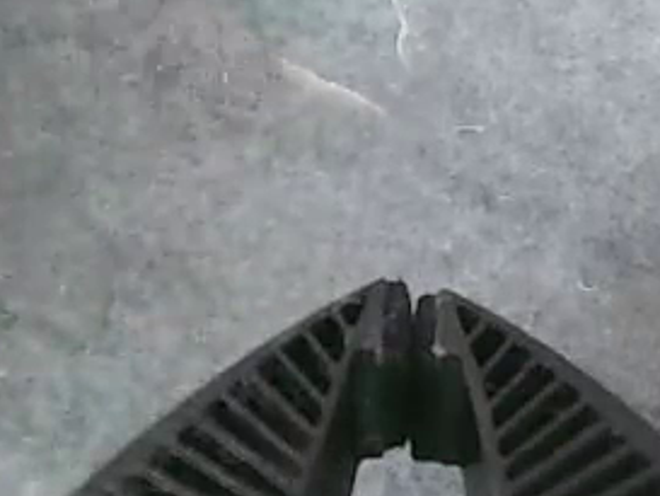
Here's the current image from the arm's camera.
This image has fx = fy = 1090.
* **pixel (233, 8) depth:** 7.3 in.
* **depth of pixel (8, 73):** 7.6 in.
* **pixel (303, 187) depth from viewpoint:** 7.0 in.
* **pixel (417, 61)–pixel (487, 194) distance:** 1.0 in.
* **pixel (494, 6) depth value:** 6.8 in.
* **pixel (487, 194) camera depth:** 6.7 in.
